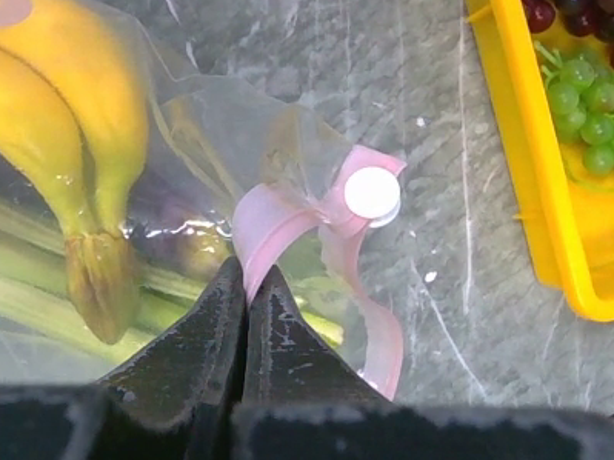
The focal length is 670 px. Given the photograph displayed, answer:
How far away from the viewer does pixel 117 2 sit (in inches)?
14.38

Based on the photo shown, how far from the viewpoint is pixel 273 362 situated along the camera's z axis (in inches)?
3.48

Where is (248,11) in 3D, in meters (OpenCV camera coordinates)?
(-0.035, -0.128, 0.383)

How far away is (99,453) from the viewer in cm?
3.5

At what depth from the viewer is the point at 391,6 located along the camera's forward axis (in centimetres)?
40.4

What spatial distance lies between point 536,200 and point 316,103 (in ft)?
0.46

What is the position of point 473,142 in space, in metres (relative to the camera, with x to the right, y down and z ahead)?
(0.104, -0.055, 0.418)

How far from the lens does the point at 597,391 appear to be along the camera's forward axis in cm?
44.1

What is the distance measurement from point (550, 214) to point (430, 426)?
0.36m

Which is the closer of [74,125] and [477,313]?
[74,125]

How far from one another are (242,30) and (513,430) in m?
0.37

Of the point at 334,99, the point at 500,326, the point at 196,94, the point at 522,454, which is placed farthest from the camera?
the point at 500,326

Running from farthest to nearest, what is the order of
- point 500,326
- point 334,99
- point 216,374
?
point 500,326, point 334,99, point 216,374

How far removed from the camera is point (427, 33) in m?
0.41

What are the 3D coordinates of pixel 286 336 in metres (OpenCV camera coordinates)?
(-0.003, 0.015, 0.098)

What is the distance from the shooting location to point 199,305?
0.11 meters

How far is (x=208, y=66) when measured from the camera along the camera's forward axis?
378mm

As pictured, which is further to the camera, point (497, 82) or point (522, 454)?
point (497, 82)

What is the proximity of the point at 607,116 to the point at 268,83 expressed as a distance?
0.669 ft

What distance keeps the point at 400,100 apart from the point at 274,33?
87 mm

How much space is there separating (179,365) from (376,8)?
0.35 meters

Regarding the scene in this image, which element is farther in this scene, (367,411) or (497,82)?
(497,82)

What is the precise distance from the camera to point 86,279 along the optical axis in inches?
11.20
